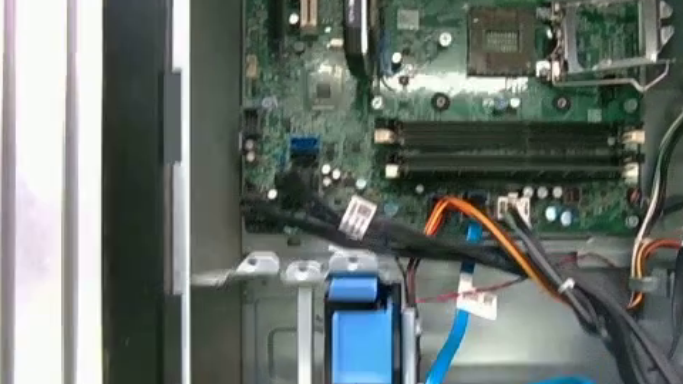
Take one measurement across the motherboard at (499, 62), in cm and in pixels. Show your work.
Actual span ≈ 24.2 cm
Edge pixels: (245, 59), (649, 65)
Span in the image = √((649 − 245)² + (65 − 59)²) = 404 px
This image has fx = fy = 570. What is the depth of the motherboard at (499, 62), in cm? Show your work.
Distance = focal length × actual span ÷ span in the image = 570 × 24.2 ÷ 404 = 34.1 cm
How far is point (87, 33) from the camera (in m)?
0.36
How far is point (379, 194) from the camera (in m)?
0.35
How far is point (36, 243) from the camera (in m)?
0.36
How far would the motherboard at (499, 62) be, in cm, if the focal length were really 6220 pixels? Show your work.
Distance = focal length × actual span ÷ span in the image = 6220 × 24.2 ÷ 404 = 372.6 cm
